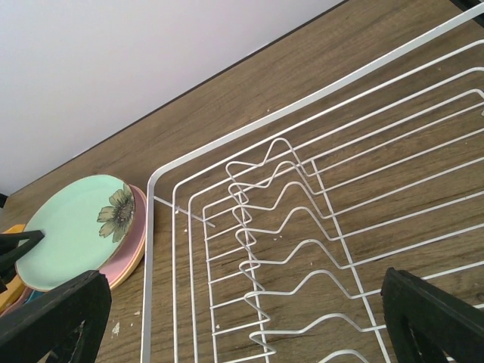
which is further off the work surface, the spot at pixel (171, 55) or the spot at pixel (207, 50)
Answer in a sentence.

The spot at pixel (171, 55) is higher.

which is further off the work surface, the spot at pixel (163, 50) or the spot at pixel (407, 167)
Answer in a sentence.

The spot at pixel (163, 50) is higher.

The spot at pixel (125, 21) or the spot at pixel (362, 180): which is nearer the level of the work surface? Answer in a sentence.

The spot at pixel (362, 180) is lower.

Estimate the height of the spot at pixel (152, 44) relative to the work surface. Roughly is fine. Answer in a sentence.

It's 4 inches up.

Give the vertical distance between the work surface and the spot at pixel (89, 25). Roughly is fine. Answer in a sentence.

It's 8 inches up.

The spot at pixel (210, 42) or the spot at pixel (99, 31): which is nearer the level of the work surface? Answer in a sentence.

The spot at pixel (210, 42) is lower.

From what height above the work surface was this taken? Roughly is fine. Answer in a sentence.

The camera is at 13 inches.

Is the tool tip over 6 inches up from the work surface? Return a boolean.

true

